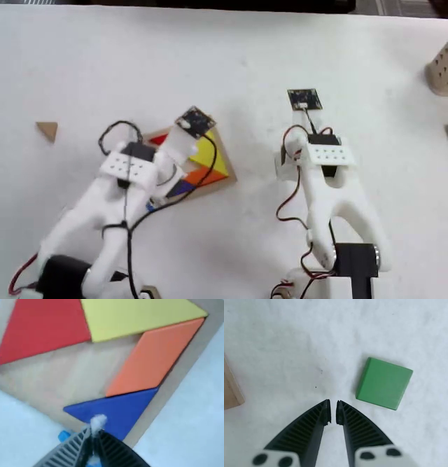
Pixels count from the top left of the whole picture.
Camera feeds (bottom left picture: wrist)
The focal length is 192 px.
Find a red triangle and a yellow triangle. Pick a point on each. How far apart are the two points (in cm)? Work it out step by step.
Red triangle: at (40, 326), depth ≈ 12.2 cm
Yellow triangle: at (138, 313), depth ≈ 11.6 cm
Offset across the image ≈ 6.1 cm
Depth offset = 12.2 - 11.6 = 0.6 cm
Total distance = √(offset across the image² + depth offset²) = √(6.1² + 0.6²) = 6.1 cm
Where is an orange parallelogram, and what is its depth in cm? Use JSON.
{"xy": [155, 359], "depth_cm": 12.1}
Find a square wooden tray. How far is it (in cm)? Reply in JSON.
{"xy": [65, 376], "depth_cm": 13.6}
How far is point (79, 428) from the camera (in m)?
0.145
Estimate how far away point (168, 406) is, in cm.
13.7
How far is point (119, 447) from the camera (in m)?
0.108
